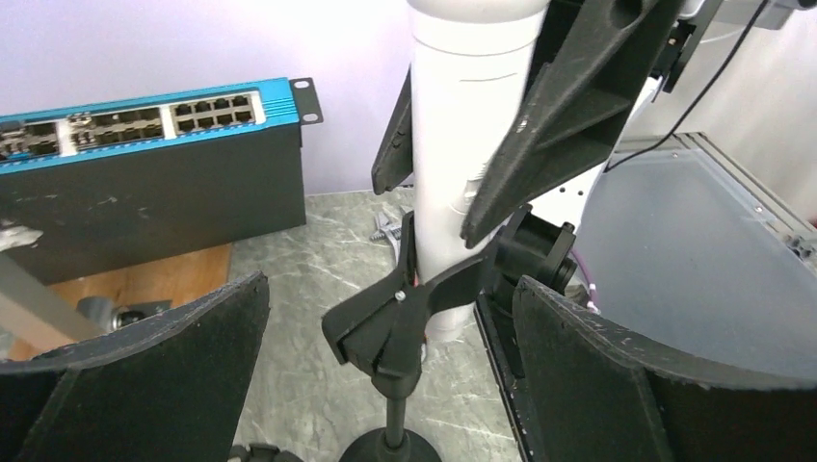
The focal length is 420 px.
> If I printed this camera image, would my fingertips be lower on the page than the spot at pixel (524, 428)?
No
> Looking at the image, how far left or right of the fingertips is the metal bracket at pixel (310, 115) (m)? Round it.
Left 0.08 metres
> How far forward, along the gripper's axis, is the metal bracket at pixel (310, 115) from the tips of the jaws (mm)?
Approximately 208 millimetres
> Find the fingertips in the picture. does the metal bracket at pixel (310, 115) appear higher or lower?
Higher
